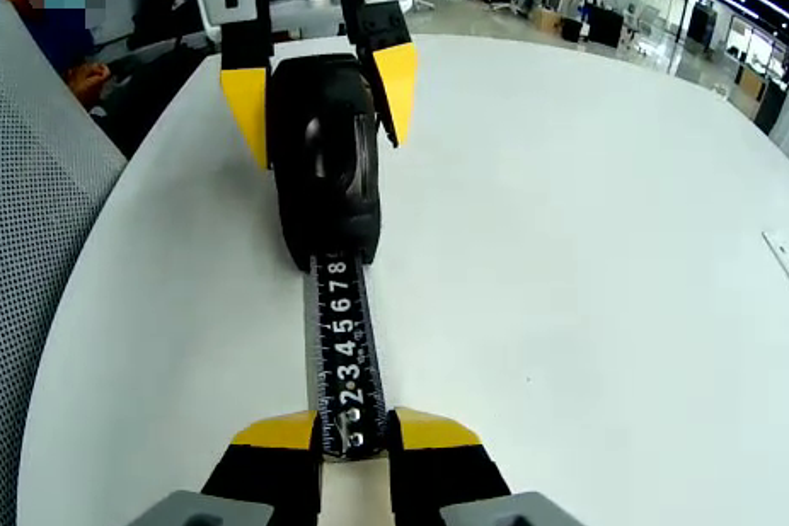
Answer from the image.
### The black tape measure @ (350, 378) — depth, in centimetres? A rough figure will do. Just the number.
12

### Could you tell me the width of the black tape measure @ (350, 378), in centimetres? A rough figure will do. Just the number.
2

